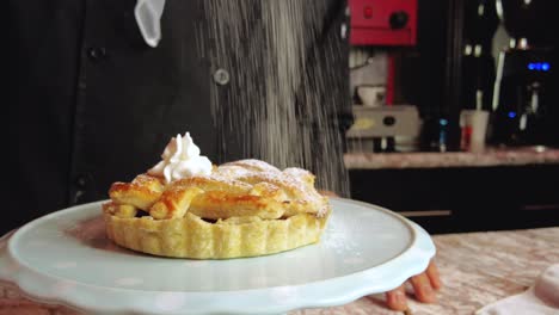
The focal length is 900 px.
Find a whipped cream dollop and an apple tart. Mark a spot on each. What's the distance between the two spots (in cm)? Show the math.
Whipped cream dollop: at (182, 160), depth ≈ 67.2 cm
Apple tart: at (217, 211), depth ≈ 60.4 cm
Difference in the image plane ≈ 4.6 cm
Depth difference = 67.2 - 60.4 = 6.8 cm
Distance = √(difference in the image plane² + depth difference²) = √(4.6² + 6.8²) = 8.2 cm
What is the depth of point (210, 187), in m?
0.62
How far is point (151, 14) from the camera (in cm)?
100.3
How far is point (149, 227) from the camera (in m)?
0.59
